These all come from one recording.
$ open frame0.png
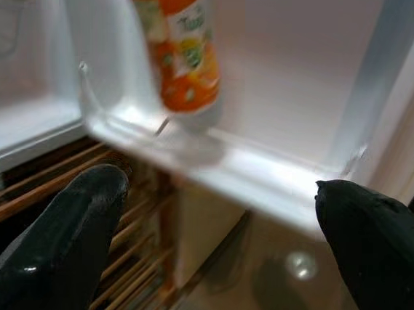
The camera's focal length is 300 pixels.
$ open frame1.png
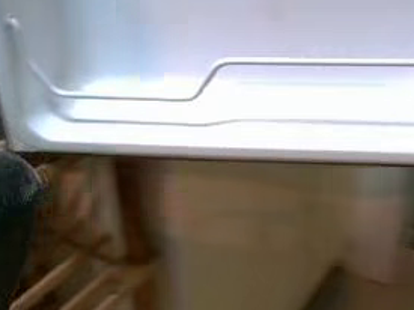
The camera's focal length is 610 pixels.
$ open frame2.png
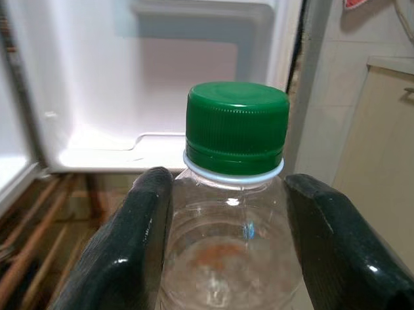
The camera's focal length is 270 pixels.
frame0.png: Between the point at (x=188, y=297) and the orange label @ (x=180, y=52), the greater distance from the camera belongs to the point at (x=188, y=297).
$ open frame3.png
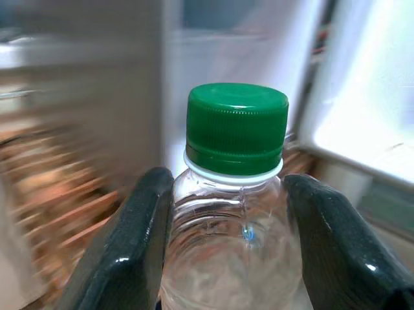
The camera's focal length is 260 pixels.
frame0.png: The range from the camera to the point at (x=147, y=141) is 0.333 m.
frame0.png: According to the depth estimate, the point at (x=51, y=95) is 0.471 m from the camera.
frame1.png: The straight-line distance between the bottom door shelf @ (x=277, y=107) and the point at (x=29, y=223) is 0.291 m.
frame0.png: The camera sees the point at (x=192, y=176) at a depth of 0.289 m.
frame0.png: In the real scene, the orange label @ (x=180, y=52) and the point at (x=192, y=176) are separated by 0.121 m, point to point.
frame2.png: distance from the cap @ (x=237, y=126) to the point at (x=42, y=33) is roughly 0.390 m
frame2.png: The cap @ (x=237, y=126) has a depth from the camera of 0.067 m.
